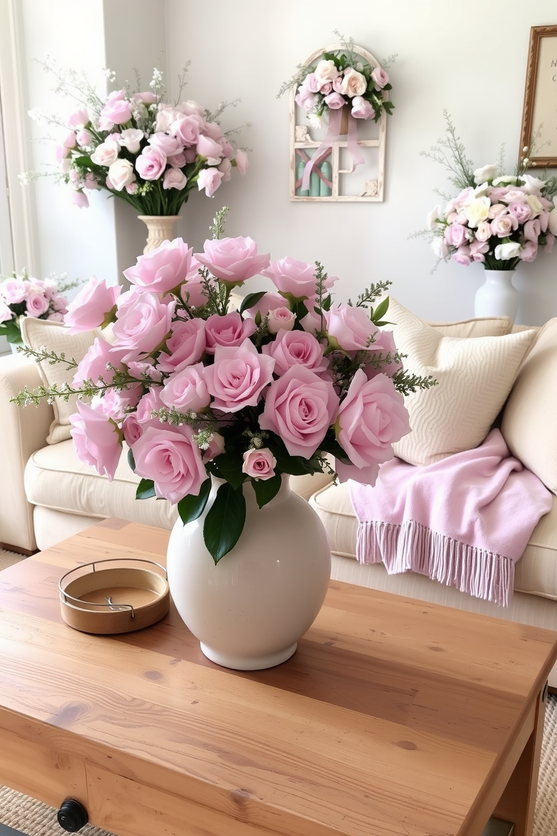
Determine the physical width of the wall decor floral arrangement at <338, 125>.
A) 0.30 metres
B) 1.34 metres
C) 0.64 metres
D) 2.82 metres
A
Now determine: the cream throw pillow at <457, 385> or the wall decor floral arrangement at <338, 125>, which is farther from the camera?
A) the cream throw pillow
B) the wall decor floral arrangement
B
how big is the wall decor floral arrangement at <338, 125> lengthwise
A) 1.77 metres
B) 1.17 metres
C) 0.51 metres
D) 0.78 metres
C
